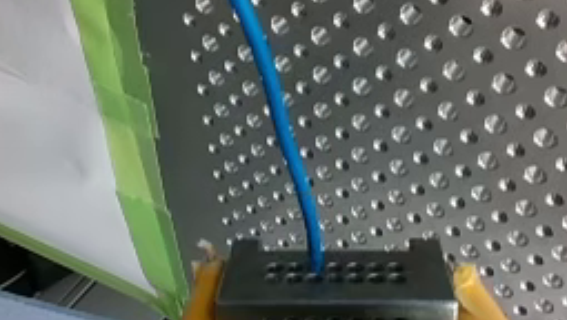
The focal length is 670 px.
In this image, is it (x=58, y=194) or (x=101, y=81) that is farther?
(x=58, y=194)

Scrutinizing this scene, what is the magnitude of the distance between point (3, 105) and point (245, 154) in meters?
0.215

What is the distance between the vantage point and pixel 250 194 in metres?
0.388

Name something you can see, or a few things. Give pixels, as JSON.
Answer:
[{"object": "blue cable", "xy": [265, 74]}]

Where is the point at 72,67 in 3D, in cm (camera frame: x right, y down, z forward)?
(-12.3, -5.3, 40.3)

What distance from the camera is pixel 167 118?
38.3 centimetres

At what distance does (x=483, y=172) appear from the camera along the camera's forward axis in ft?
0.947

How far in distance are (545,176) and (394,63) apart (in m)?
0.079

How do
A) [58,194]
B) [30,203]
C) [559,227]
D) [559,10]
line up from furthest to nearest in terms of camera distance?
[30,203], [58,194], [559,227], [559,10]

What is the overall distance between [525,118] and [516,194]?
4.1cm

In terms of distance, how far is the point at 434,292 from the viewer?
0.371 ft

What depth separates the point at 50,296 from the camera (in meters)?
1.118

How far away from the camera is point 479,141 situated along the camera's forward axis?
280 millimetres

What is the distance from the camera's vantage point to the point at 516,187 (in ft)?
0.934

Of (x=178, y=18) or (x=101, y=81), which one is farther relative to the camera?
(x=101, y=81)

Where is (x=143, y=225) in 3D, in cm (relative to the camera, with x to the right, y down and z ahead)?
(-9.8, 4.6, 47.5)

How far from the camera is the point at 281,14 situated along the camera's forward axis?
29.3cm

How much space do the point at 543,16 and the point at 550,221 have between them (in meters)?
0.096
